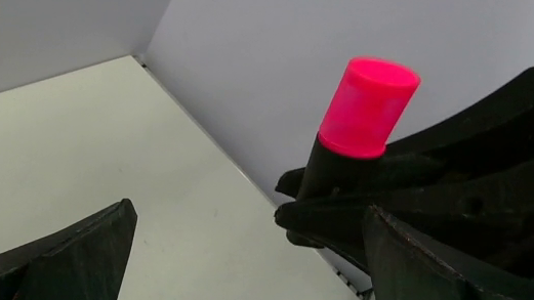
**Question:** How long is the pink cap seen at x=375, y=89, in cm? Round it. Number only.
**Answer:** 4

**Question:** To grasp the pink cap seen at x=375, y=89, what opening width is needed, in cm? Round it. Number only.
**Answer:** 2

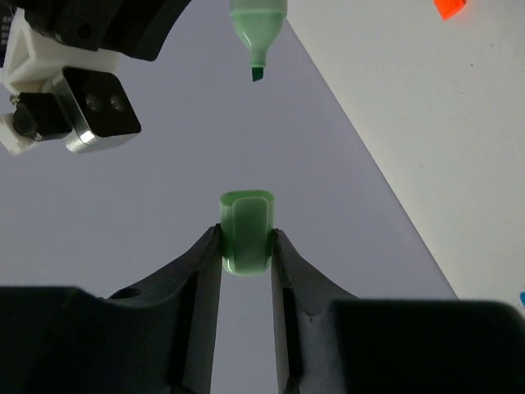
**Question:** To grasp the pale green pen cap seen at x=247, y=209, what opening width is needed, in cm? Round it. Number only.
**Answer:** 2

